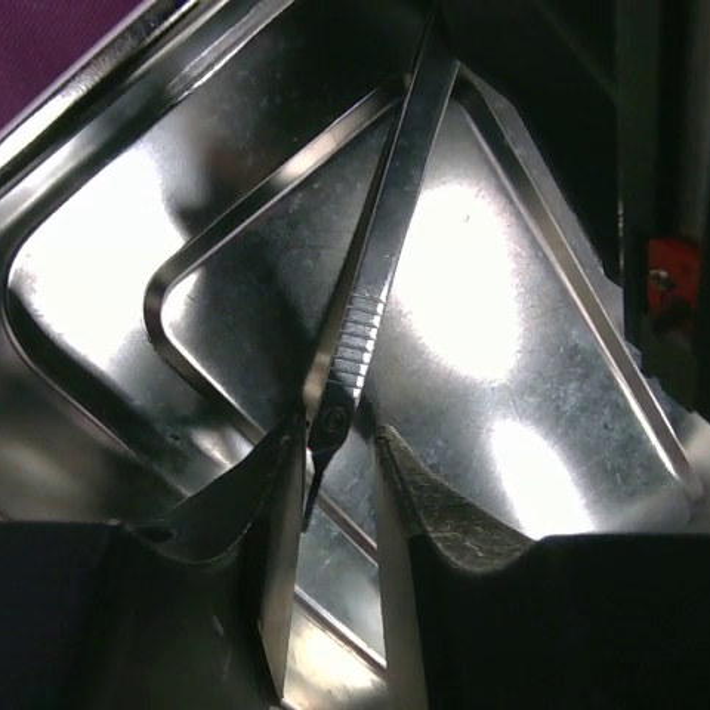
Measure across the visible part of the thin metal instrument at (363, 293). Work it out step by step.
Physical size ≈ 9.6 cm
Edge pixels: (312, 454), (444, 40)
Size in the image = √((444 - 312)² + (454 - 40)²) = 435 px
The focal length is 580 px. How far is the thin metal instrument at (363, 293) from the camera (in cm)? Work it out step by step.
Depth = focal length × physical size / size in the image = 580 × 9.6 / 435 = 12.8 cm
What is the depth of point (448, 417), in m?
0.160
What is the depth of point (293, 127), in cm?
12.5
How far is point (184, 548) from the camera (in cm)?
6.8
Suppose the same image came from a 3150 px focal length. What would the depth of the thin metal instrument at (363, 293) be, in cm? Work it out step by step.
Depth = focal length × physical size / size in the image = 3150 × 9.6 / 435 = 69.5 cm
